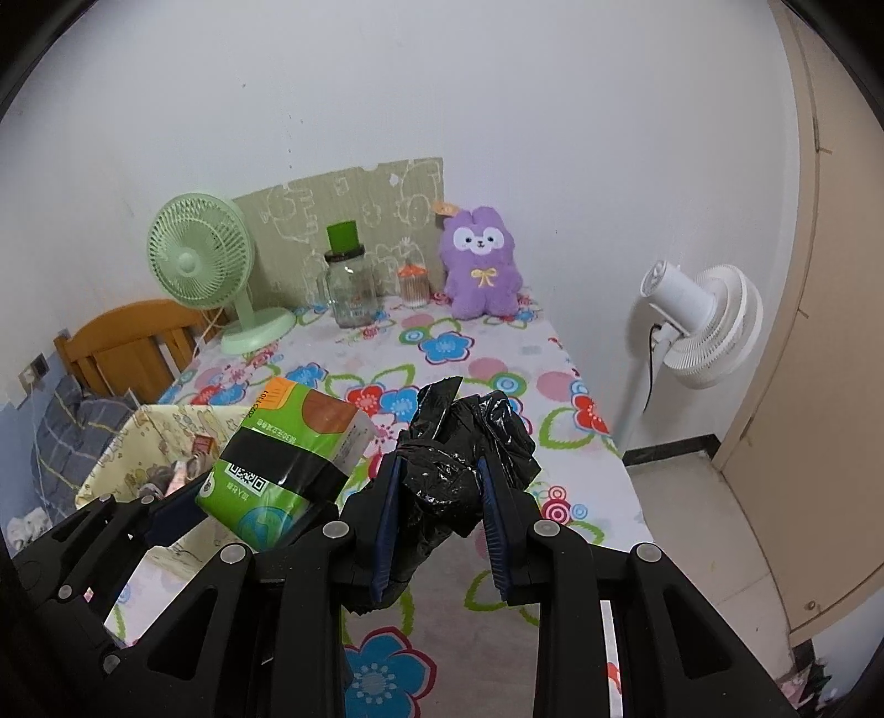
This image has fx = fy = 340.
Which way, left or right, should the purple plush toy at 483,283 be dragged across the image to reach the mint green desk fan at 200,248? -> Left.
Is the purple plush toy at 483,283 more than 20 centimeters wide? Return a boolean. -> False
